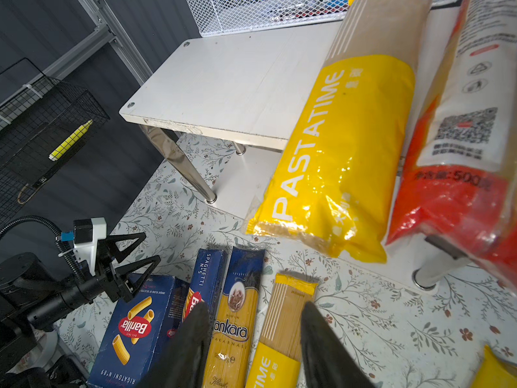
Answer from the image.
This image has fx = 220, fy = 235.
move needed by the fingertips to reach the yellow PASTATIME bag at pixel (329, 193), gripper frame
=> Right by 4.6 centimetres / up by 2.7 centimetres / forward by 5.3 centimetres.
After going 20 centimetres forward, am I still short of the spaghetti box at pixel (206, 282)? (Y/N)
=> Y.
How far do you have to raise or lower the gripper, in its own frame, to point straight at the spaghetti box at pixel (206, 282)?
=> Down by 30.4 centimetres.
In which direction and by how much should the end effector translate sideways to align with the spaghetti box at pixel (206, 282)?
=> Left by 10.4 centimetres.
